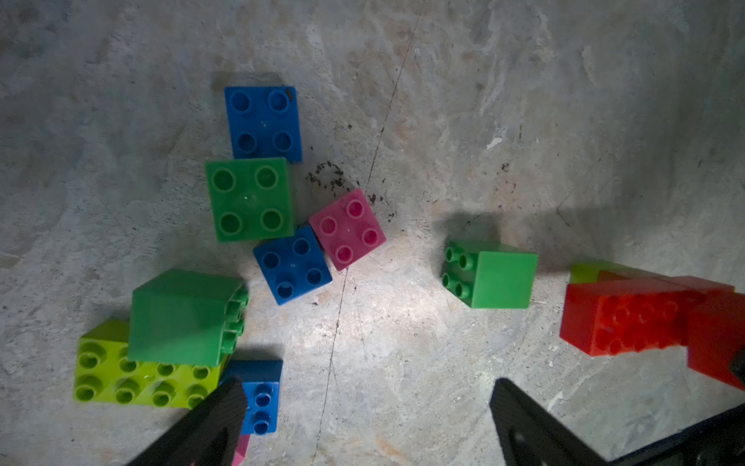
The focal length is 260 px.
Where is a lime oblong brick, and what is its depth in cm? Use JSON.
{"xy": [112, 379], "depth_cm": 12.9}
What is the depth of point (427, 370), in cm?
19.2
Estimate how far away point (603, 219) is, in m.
0.20
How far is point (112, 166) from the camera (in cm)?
13.2
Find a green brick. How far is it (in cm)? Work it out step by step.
Position in the image: (249, 185)
Edge pixels: (211, 203), (291, 195)
Apparent size = √((291 − 211)² + (203 − 195)²) = 80 px
True size ≈ 3.2 cm
Depth = focal length × true size / apparent size = 260 × 3.2 / 80 = 10.4 cm
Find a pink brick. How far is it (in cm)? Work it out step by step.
Position in the image: (345, 225)
Edge pixels: (321, 245), (374, 214)
Apparent size = √((374 − 321)² + (245 − 214)²) = 61 px
True size ≈ 3.2 cm
Depth = focal length × true size / apparent size = 260 × 3.2 / 61 = 13.6 cm
